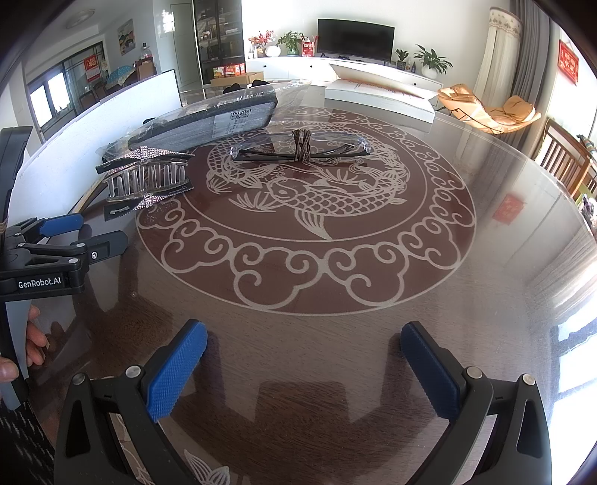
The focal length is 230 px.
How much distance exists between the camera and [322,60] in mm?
1944

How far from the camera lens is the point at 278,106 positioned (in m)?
0.21

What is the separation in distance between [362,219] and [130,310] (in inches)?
6.89

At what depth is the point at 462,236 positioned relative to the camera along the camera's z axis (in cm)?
15.5

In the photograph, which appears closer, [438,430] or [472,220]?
[438,430]

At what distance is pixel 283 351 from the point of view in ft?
0.36

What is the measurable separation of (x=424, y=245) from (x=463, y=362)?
86mm

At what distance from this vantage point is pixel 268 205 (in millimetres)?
171

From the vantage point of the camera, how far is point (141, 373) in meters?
0.06

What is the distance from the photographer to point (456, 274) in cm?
13.5

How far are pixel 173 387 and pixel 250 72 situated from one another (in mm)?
3323

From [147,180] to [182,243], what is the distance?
70mm

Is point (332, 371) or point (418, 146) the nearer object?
point (332, 371)

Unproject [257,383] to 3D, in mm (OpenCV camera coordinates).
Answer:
(-22, 62, 99)

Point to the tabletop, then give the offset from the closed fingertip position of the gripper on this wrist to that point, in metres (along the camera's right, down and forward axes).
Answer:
(335, 354), offset (0.016, 0.013, -0.021)

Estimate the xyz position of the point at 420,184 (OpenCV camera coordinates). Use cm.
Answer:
(11.3, -6.9, 19.3)

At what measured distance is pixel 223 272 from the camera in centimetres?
13.6

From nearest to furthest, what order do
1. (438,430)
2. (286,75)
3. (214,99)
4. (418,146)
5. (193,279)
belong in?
(438,430) < (193,279) < (214,99) < (418,146) < (286,75)
